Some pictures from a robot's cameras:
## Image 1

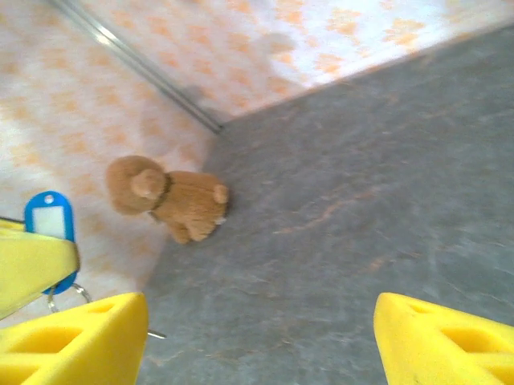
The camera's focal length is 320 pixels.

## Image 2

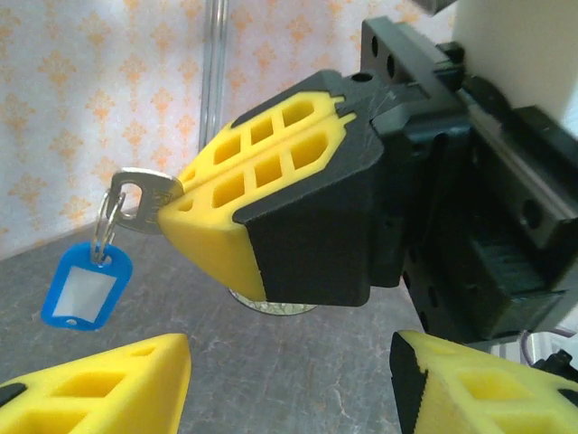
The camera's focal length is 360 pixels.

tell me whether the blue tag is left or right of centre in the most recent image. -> left
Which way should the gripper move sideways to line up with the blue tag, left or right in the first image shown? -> left
